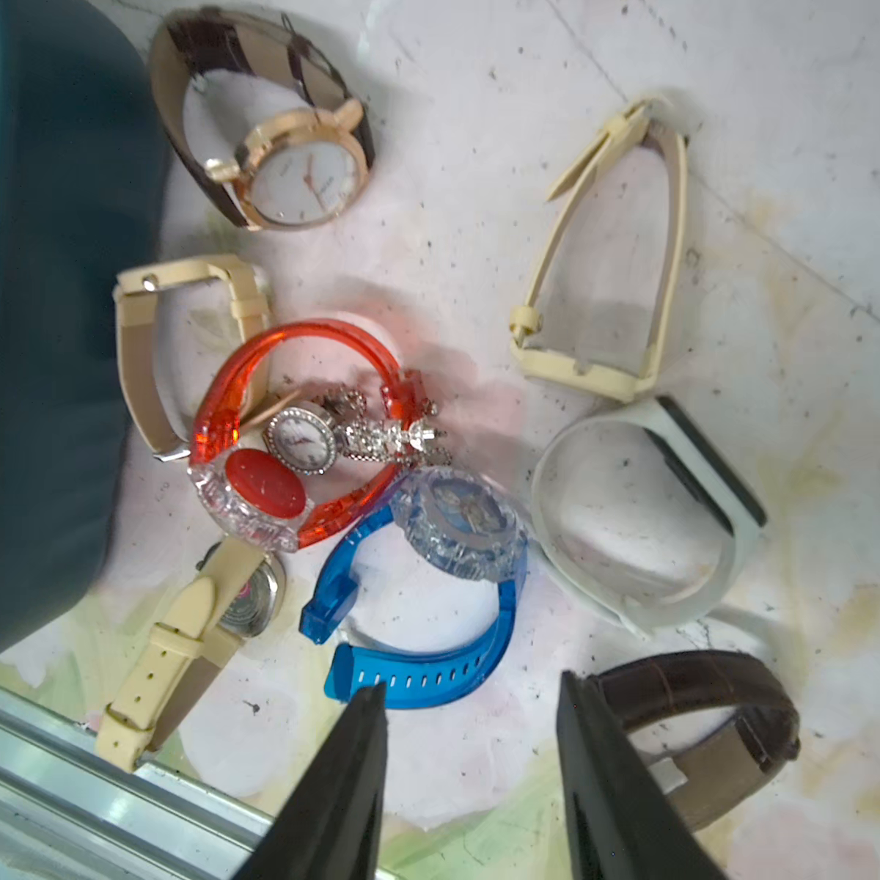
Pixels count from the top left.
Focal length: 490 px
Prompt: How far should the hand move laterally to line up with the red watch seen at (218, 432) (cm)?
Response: left 8.2 cm

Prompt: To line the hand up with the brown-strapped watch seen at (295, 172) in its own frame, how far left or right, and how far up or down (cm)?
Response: left 5.1 cm, up 8.6 cm

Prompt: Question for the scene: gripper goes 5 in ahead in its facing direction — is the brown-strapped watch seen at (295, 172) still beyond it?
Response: no

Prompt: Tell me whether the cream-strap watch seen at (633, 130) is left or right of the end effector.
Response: right

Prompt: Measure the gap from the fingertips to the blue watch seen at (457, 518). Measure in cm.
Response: ~5.7 cm

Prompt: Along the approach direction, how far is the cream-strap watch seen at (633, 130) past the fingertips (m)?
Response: ~0.093 m

